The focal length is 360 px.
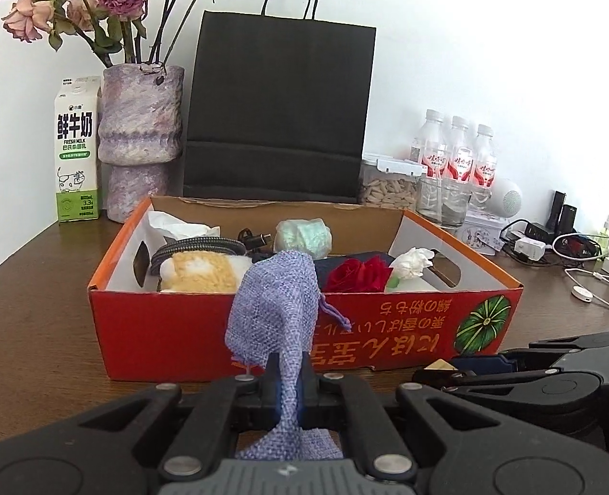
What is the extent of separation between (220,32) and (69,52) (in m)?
0.311

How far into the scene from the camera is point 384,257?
410mm

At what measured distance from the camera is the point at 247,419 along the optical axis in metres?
0.088

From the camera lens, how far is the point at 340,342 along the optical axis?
232 millimetres

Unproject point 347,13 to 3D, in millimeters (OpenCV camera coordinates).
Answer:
(81, -419, 538)

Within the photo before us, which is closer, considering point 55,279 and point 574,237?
point 55,279

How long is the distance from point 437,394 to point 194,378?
0.578ft

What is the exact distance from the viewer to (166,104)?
1.507 feet

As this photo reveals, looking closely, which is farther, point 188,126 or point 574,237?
point 574,237

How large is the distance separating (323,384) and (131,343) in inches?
5.71

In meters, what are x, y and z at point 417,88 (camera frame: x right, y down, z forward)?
(0.212, -0.301, 0.604)

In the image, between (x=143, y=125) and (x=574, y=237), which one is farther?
(x=574, y=237)

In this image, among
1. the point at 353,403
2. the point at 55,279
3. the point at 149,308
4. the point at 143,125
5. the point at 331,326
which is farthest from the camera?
the point at 143,125

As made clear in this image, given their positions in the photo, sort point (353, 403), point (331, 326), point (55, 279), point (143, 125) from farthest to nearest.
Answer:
1. point (143, 125)
2. point (55, 279)
3. point (331, 326)
4. point (353, 403)

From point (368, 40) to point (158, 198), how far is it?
361 mm

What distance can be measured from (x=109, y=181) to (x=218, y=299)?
412 millimetres

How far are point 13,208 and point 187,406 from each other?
74.0 centimetres

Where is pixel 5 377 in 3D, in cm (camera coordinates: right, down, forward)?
(-21.7, 9.0, 17.9)

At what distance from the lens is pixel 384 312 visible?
0.231 m

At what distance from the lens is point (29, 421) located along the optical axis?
0.504ft

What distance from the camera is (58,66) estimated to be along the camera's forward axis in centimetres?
48.1

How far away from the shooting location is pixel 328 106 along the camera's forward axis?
1.597ft

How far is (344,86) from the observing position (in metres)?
0.477
